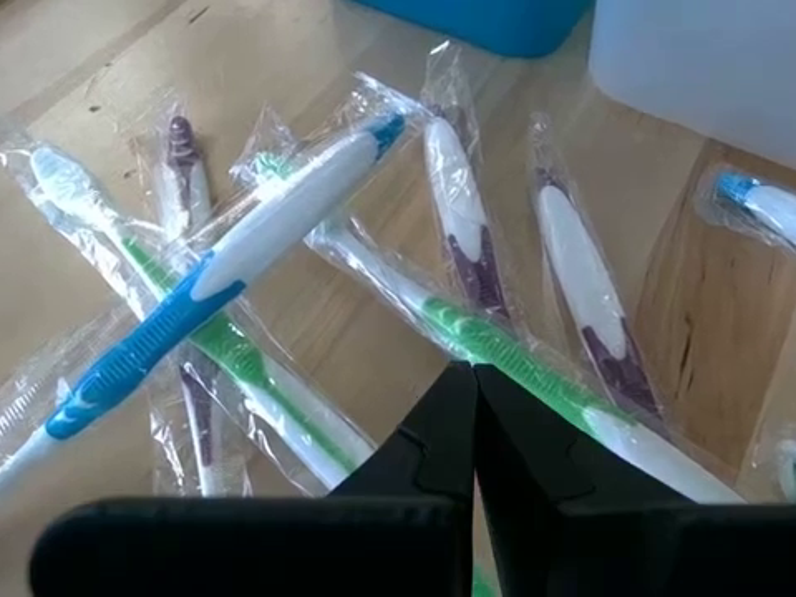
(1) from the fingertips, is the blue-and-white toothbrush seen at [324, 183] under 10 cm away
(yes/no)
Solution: yes
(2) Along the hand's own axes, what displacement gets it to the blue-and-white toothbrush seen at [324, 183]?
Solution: 3.6 cm left, 3.7 cm up and 4.6 cm forward
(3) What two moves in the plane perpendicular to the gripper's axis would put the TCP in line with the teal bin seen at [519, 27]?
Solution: 2.7 cm right and 8.5 cm up
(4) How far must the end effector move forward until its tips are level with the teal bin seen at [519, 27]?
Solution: 13.1 cm
